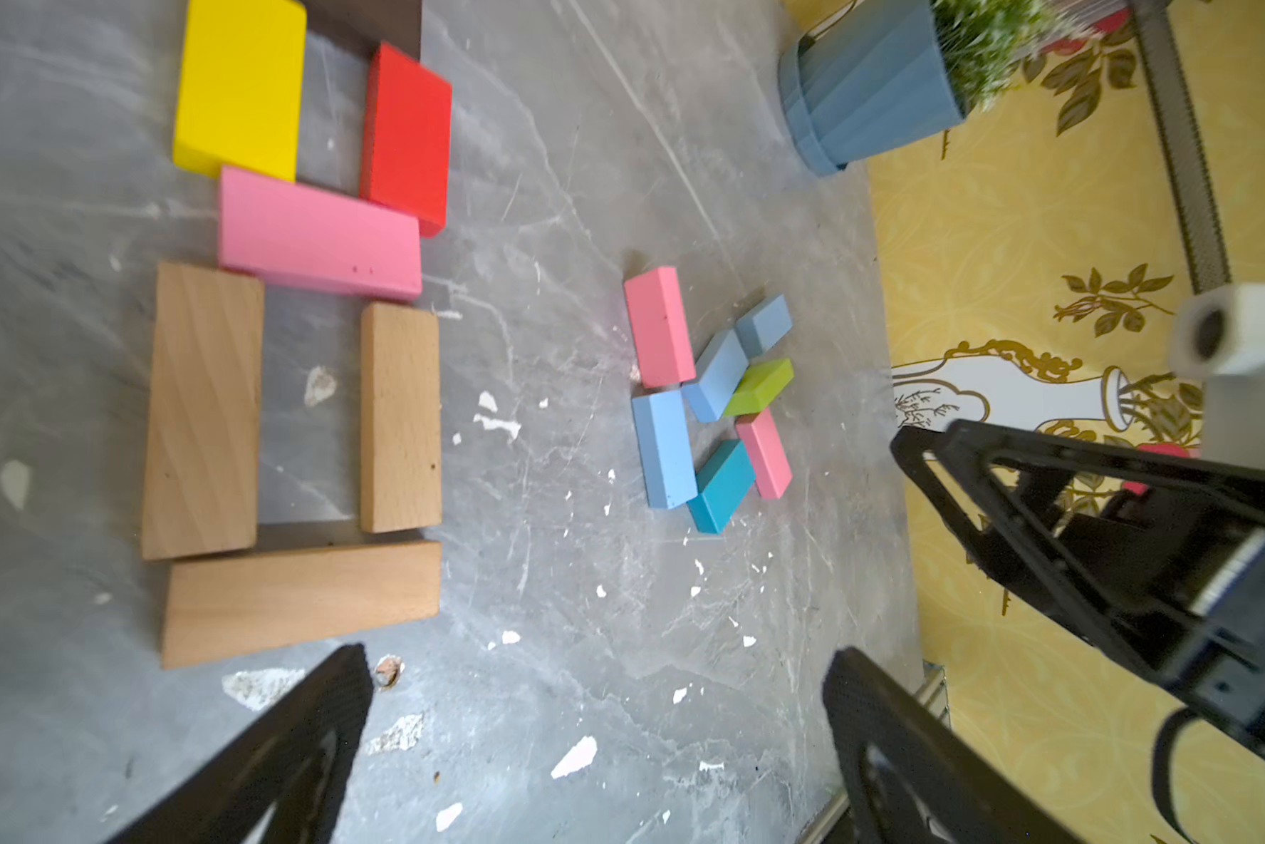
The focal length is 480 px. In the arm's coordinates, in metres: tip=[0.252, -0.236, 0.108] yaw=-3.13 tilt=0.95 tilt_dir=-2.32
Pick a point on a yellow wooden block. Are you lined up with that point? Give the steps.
Yellow wooden block: at (246, 26)
Going straight down, the gripper lands at: (398, 594)
Gap right in the picture ≈ -0.058 m
Gap up in the picture ≈ 0.169 m
Picture right, in the arm's axes = (cos(yaw), sin(yaw)) = (cos(-3.13), sin(-3.13)) = (-1.000, -0.012)
Picture up, in the arm's axes = (-sin(yaw), cos(yaw)) = (0.012, -1.000)
Move = gap right · picture right + gap up · picture up = -0.058 · (-1.000, -0.012) + 0.169 · (0.012, -1.000) = (0.060, -0.168) m
Target = tip + move = (0.252, -0.236) + (0.060, -0.168) = (0.312, -0.404) m
Length of the move = √(0.060² + (-0.168)²) = 0.178 m
Lined up (within 0.02 m)? 0.178 ≥ 0.02, so no
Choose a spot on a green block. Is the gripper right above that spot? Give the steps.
Green block: at (764, 382)
Going straight down, the gripper lands at: (398, 594)
Gap right in the picture ≈ 0.230 m
Gap up in the picture ≈ 0.097 m
Picture right, in the arm's axes = (cos(yaw), sin(yaw)) = (cos(-3.13), sin(-3.13)) = (-1.000, -0.012)
Picture up, in the arm's axes = (-sin(yaw), cos(yaw)) = (0.012, -1.000)
Move = gap right · picture right + gap up · picture up = 0.230 · (-1.000, -0.012) + 0.097 · (0.012, -1.000) = (-0.229, -0.100) m
Target = tip + move = (0.252, -0.236) + (-0.229, -0.100) = (0.023, -0.336) m
Length of the move = √((-0.229)² + (-0.100)²) = 0.250 m
Lined up (within 0.02 m)? 0.250 ≥ 0.02, so no
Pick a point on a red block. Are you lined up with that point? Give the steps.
Red block: at (403, 179)
Going straight down, the gripper lands at: (398, 594)
Gap right in the picture ≈ -0.006 m
Gap up in the picture ≈ 0.141 m
Picture right, in the arm's axes = (cos(yaw), sin(yaw)) = (cos(-3.13), sin(-3.13)) = (-1.000, -0.012)
Picture up, in the arm's axes = (-sin(yaw), cos(yaw)) = (0.012, -1.000)
Move = gap right · picture right + gap up · picture up = -0.006 · (-1.000, -0.012) + 0.141 · (0.012, -1.000) = (0.008, -0.141) m
Target = tip + move = (0.252, -0.236) + (0.008, -0.141) = (0.260, -0.377) m
Length of the move = √(0.008² + (-0.141)²) = 0.141 m
Lined up (within 0.02 m)? 0.141 ≥ 0.02, so no
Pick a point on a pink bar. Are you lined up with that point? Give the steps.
Pink bar: at (313, 239)
Going straight down, the gripper lands at: (398, 594)
Gap right in the picture ≈ -0.035 m
Gap up in the picture ≈ 0.108 m
Picture right, in the arm's axes = (cos(yaw), sin(yaw)) = (cos(-3.13), sin(-3.13)) = (-1.000, -0.012)
Picture up, in the arm's axes = (-sin(yaw), cos(yaw)) = (0.012, -1.000)
Move = gap right · picture right + gap up · picture up = -0.035 · (-1.000, -0.012) + 0.108 · (0.012, -1.000) = (0.036, -0.108) m
Target = tip + move = (0.252, -0.236) + (0.036, -0.108) = (0.288, -0.344) m
Length of the move = √(0.036² + (-0.108)²) = 0.114 m
Lined up (within 0.02 m)? 0.114 ≥ 0.02, so no
